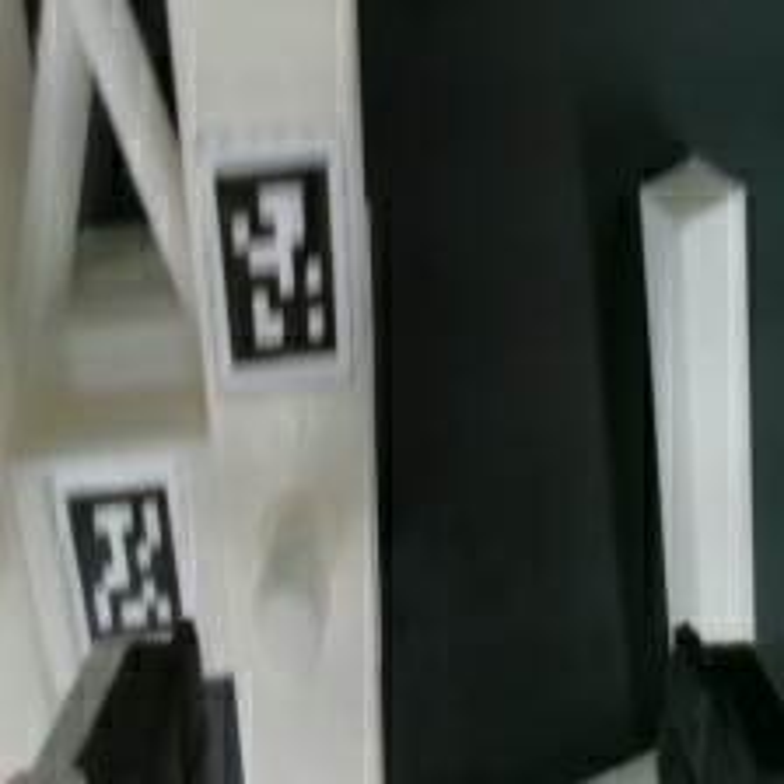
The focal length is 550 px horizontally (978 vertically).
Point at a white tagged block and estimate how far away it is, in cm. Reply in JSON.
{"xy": [694, 215], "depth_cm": 17.7}
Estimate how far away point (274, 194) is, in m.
0.099
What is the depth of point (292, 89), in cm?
9.6
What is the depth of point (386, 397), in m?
0.217
